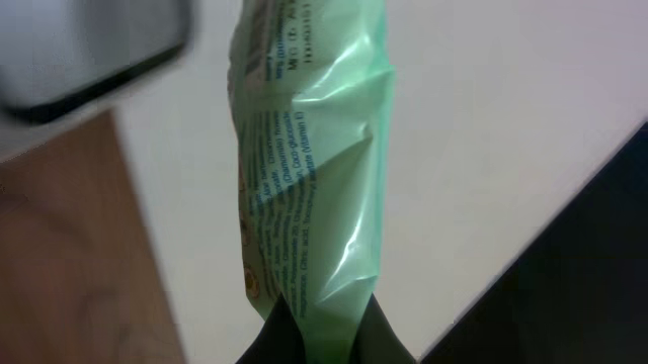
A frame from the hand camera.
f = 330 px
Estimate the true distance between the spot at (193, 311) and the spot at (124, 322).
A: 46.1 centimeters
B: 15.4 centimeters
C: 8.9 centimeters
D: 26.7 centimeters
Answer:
B
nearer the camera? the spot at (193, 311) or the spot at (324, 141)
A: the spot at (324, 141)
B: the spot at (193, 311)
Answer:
A
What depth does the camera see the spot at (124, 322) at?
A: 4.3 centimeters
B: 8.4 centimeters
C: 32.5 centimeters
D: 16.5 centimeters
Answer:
C
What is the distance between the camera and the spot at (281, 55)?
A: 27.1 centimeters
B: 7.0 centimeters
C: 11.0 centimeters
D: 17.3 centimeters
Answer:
B
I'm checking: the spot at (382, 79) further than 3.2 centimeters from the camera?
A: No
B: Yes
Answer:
B
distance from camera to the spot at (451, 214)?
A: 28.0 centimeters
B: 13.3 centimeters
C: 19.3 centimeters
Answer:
A
